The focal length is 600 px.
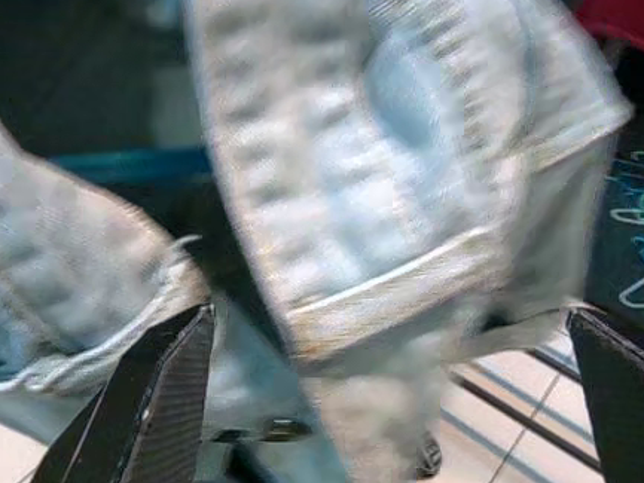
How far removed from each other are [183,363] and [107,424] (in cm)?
1.7

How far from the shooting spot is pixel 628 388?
89 mm

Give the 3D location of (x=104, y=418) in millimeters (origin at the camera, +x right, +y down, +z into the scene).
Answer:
(-28, 23, 79)

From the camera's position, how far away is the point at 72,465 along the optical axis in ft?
0.24

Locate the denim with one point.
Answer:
(390, 149)

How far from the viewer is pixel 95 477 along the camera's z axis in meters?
0.07

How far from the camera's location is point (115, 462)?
73 mm

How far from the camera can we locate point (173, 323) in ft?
0.34

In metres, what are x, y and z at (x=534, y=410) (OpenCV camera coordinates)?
(0.330, 0.263, 0.925)

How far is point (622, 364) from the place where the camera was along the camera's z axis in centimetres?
9.1

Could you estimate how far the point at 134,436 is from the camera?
76mm

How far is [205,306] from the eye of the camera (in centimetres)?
10.9
